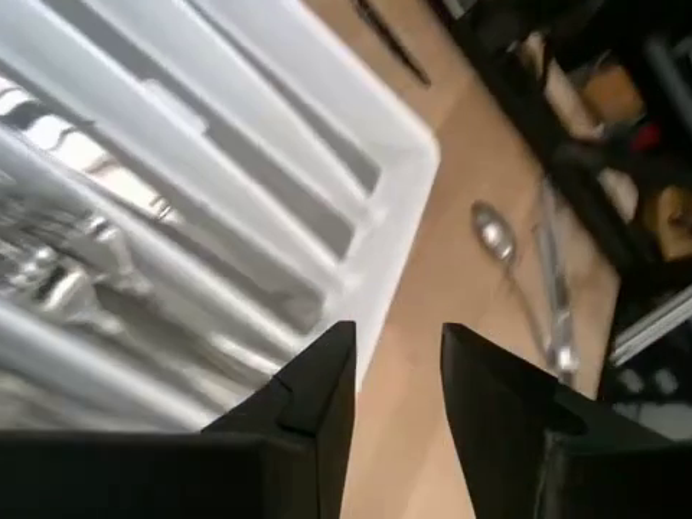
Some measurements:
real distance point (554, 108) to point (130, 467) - 588 mm.
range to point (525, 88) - 510 mm.
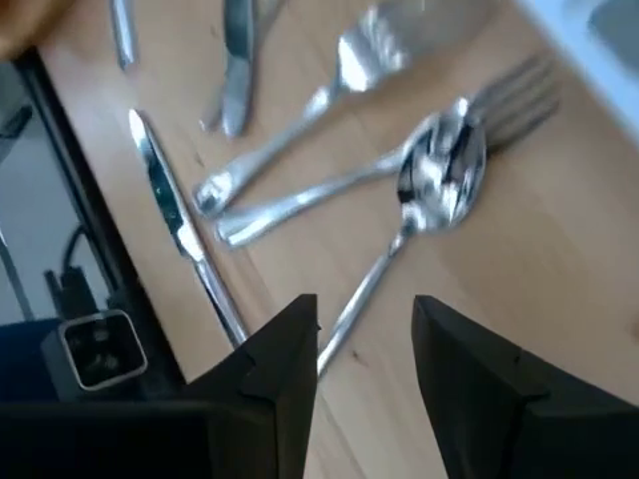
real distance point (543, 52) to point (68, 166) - 320 mm.
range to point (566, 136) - 169 mm.
